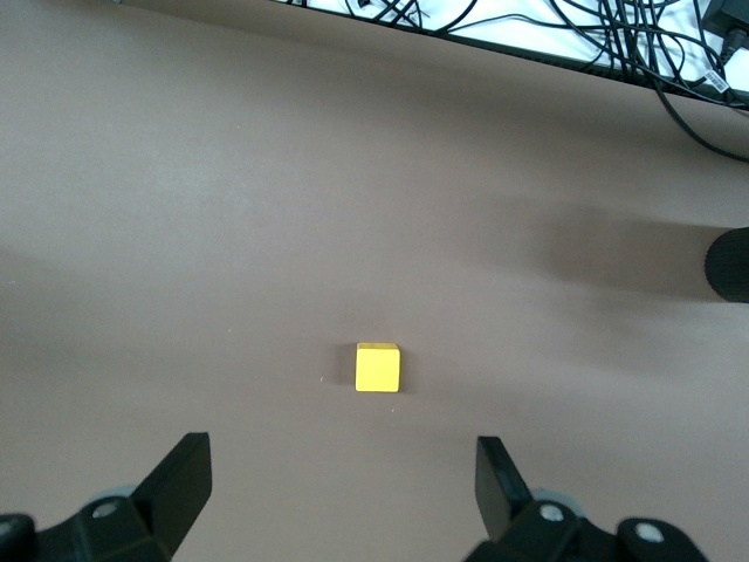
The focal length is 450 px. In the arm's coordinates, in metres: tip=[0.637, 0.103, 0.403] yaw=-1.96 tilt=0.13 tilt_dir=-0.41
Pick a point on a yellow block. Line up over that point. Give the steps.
Yellow block: at (378, 360)
Going straight down, the gripper lands at: (365, 334)
Offset right in the picture ≈ 0.015 m
Offset up in the picture ≈ -0.024 m
Picture right, in the arm's axes = (cos(yaw), sin(yaw)) = (cos(-1.96), sin(-1.96)) = (-0.379, -0.925)
Picture up, in the arm's axes = (-sin(yaw), cos(yaw)) = (0.925, -0.379)
Move = offset right × picture right + offset up × picture up = 0.015 × (-0.379, -0.925) + (-0.024) × (0.925, -0.379) = (-0.028, -0.005) m
Target = tip + move = (0.637, 0.103) + (-0.028, -0.005) = (0.609, 0.098) m
Length of the move = √((-0.028)² + (-0.005)²) = 0.028 m
Lined up already (within 0.02 m)? 0.028 ≥ 0.02, so no
